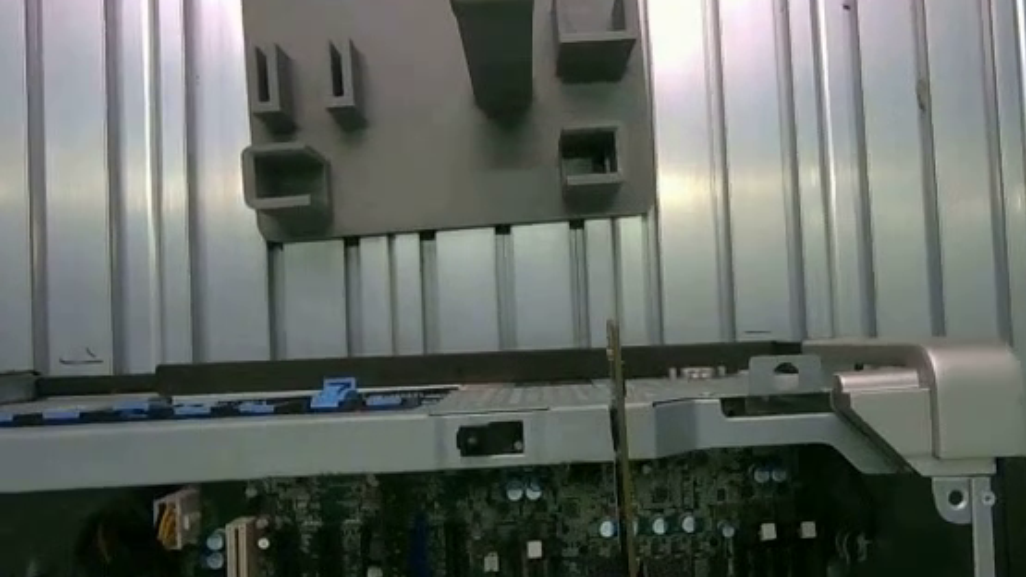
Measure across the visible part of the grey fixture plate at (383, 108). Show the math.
Actual size ≈ 19.2 cm
Opposite edges: (247, 50), (639, 40)
Size in the image = sqrt((639 - 247)^2 + (50 - 40)^2) = 392 px
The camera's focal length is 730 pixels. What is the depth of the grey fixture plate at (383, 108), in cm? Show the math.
Depth = focal length * actual size / size in the image = 730 * 19.2 / 392 = 35.8 cm
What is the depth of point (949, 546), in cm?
24.6
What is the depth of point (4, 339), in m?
0.37
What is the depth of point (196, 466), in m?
0.21
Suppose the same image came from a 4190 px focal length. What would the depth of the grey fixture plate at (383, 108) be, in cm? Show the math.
Depth = focal length * actual size / size in the image = 4190 * 19.2 / 392 = 205.2 cm
